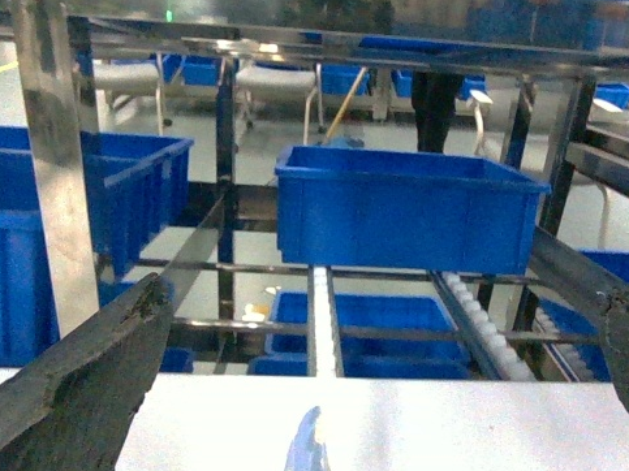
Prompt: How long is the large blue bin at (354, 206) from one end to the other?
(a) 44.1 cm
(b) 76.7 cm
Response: a

